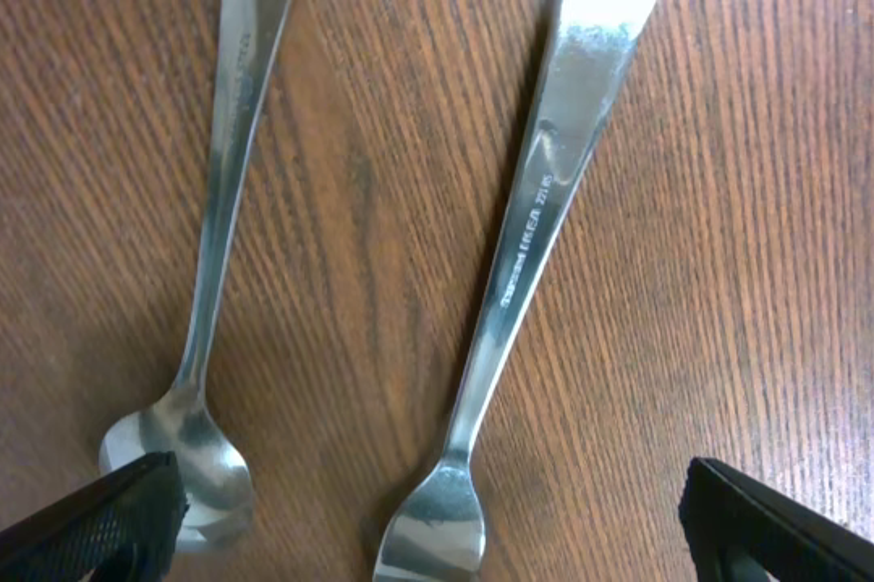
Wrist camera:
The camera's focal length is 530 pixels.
Prompt: If the gripper's shell got scuffed by the metal spoon seen at (169, 427), which side, left or right in the camera's view, would the scuff most likely be on?
Response: left

Prompt: If a wipe transition reveals the image starting from the right edge, is the gripper revealed after or before the metal spoon seen at (169, 427)?
Response: before

